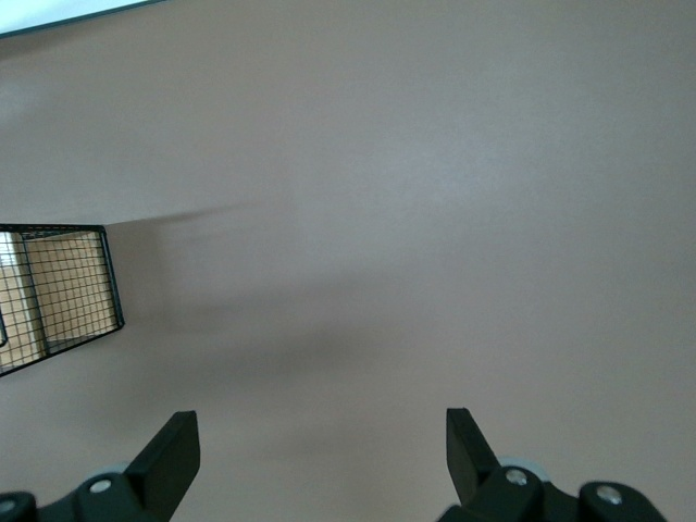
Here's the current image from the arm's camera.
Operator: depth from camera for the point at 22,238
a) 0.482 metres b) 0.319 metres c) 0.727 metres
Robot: a)
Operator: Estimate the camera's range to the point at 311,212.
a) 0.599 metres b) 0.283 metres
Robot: a)
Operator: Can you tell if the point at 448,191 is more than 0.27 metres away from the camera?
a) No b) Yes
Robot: b)
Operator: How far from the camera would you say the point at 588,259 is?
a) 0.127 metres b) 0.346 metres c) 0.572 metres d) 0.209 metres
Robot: c)
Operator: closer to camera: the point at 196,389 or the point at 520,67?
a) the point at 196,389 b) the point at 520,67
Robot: b)
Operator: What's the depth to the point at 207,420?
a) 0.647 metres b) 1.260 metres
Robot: a)
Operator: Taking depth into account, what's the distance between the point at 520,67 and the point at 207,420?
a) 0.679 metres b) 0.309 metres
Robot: a)
